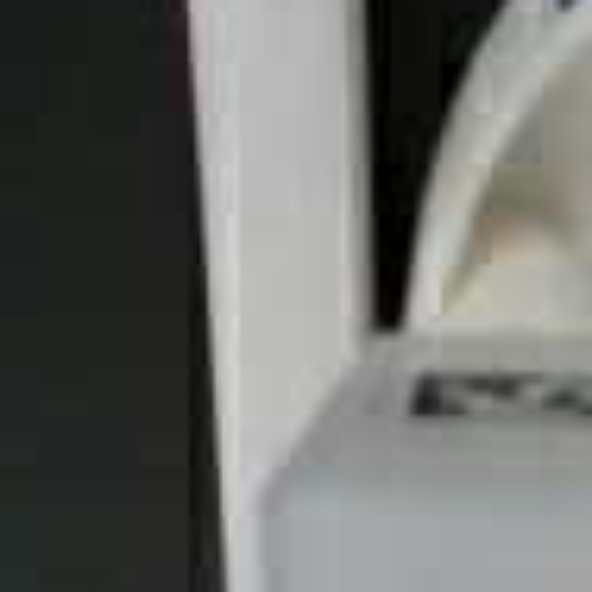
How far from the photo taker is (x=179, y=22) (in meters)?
0.166

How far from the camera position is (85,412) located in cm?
18.3

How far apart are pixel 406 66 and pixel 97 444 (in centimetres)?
6.7

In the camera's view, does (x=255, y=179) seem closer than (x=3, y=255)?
Yes

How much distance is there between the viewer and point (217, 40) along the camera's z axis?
13.5 centimetres

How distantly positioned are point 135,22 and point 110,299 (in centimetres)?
2.8

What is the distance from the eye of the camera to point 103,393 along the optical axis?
0.182 m

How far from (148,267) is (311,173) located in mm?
47

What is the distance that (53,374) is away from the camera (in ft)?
0.600

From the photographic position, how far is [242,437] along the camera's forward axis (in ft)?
0.482

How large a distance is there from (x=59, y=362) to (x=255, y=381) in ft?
0.167

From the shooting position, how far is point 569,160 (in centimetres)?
15.2

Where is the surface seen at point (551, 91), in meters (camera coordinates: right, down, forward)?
(0.039, -0.018, 0.149)

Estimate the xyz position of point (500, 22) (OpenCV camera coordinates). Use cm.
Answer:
(3.1, -2.4, 15.1)

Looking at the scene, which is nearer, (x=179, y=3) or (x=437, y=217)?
(x=437, y=217)

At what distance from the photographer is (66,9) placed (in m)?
0.169

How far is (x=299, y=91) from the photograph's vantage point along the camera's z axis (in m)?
0.135

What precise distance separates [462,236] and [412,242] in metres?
0.031

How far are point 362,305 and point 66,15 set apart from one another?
0.058 m

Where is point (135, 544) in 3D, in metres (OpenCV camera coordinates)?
(-0.029, 0.025, 0.187)
